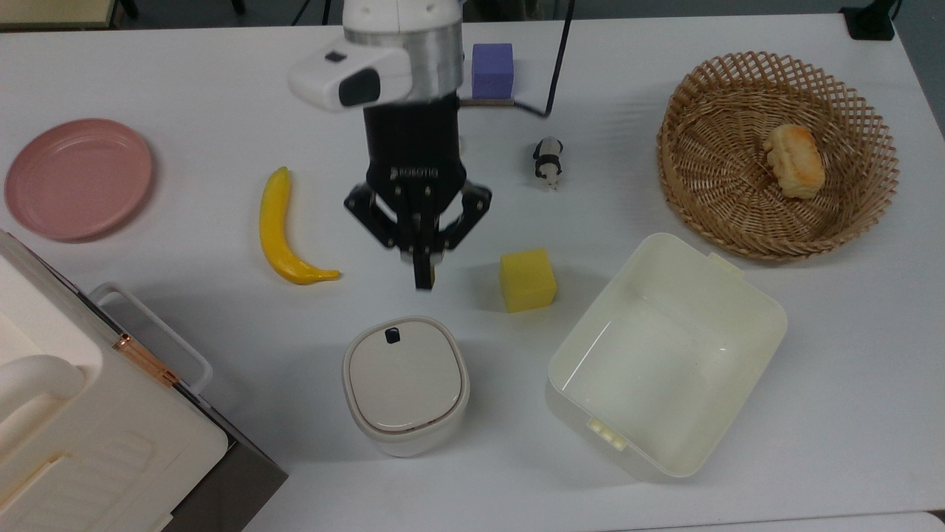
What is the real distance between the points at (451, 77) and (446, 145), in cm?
5.3
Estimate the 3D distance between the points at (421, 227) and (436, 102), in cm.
10.5
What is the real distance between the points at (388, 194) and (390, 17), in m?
0.152
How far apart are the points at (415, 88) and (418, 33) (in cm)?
3.8
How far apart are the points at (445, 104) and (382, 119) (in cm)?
5.0
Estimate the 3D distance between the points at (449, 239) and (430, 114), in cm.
11.7
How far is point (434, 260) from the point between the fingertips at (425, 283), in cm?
3.2
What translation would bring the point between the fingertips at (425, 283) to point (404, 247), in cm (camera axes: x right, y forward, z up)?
-1.6, -3.1, 3.2
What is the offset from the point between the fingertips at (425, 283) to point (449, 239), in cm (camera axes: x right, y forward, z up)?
2.3, -4.2, 3.9
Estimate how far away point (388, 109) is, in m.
0.497
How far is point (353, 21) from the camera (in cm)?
45.9
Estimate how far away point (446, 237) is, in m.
0.564
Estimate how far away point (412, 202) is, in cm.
55.2
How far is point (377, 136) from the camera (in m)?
0.503
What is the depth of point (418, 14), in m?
0.448
